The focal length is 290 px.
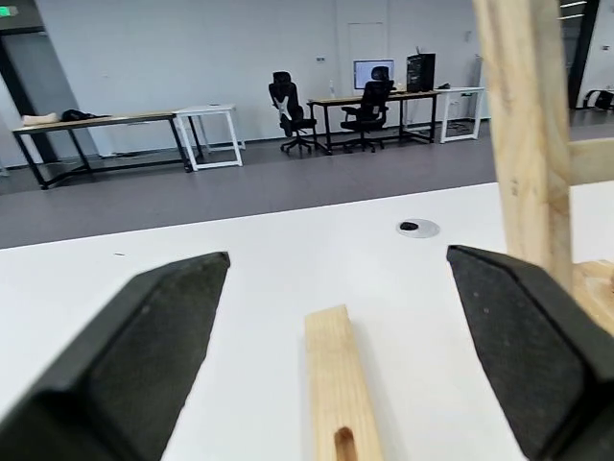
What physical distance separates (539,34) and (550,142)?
1.82 inches

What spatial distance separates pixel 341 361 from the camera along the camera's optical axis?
20.3 centimetres

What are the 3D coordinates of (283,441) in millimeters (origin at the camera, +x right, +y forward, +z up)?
(-25, 179, -121)

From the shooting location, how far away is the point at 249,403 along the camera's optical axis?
0.201m

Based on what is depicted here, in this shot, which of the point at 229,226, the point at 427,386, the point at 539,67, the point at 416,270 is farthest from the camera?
the point at 229,226

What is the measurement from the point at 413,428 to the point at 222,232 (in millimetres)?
358

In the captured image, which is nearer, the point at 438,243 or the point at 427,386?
the point at 427,386

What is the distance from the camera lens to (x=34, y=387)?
0.042 m

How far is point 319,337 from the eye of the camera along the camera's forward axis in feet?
0.736

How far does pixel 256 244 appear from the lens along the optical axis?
15.85 inches

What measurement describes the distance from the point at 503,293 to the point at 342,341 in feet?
0.542

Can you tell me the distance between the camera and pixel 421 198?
0.520 m

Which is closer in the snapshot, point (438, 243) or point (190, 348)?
point (190, 348)

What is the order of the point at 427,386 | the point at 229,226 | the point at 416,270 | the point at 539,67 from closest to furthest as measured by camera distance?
the point at 539,67 < the point at 427,386 < the point at 416,270 < the point at 229,226

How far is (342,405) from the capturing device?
17.6 cm

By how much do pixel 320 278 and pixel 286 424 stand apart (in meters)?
0.161

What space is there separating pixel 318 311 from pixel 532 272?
201mm

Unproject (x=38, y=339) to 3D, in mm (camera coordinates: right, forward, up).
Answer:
(-264, 265, -87)

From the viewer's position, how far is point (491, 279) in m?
0.073

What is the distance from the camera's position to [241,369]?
0.225 m

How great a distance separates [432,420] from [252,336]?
5.95 inches

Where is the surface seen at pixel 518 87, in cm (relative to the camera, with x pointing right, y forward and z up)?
(9.2, 13.8, 7.5)

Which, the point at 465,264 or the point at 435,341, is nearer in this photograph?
the point at 465,264
